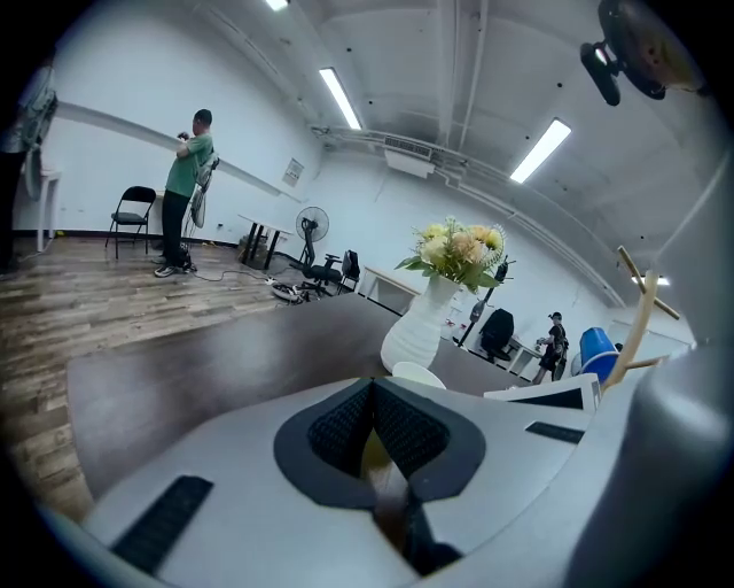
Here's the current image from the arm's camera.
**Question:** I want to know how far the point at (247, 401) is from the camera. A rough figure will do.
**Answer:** Seen from the camera, the point at (247, 401) lies at a depth of 14 centimeters.

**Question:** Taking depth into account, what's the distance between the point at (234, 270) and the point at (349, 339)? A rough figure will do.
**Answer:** The direct distance between the point at (234, 270) and the point at (349, 339) works out to 258 centimeters.

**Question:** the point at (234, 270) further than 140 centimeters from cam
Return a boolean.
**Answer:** True

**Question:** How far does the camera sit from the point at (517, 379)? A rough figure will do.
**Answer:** The distance between the camera and the point at (517, 379) comes out to 54 centimeters.

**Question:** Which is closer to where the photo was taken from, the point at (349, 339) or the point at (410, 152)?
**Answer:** Out of the point at (349, 339) and the point at (410, 152), closest to the camera is the point at (349, 339).

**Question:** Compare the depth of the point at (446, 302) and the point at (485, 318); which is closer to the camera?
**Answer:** Looking at the point at (446, 302) and the point at (485, 318), the camera sits closer to the point at (446, 302).

